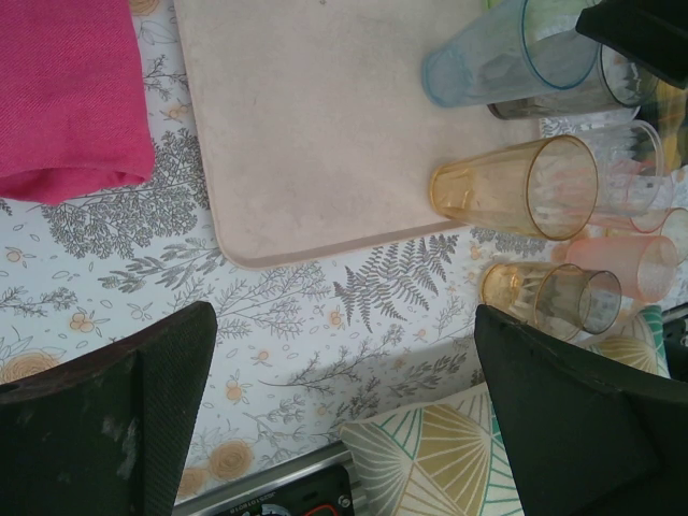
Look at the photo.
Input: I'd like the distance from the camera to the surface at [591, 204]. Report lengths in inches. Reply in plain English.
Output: The distance between the lens and the surface at [591, 204] is 13.6 in.
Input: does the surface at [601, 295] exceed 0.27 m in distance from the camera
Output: Yes
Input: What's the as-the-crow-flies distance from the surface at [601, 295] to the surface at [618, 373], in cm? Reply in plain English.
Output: The distance separating the surface at [601, 295] and the surface at [618, 373] is roughly 45.8 cm.
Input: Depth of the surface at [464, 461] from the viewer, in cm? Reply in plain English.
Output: The surface at [464, 461] is at a depth of 36.6 cm.
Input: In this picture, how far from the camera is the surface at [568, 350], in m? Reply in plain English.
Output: The surface at [568, 350] has a depth from the camera of 0.098 m.
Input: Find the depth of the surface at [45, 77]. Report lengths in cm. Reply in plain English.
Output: The distance from the camera to the surface at [45, 77] is 26.4 cm.
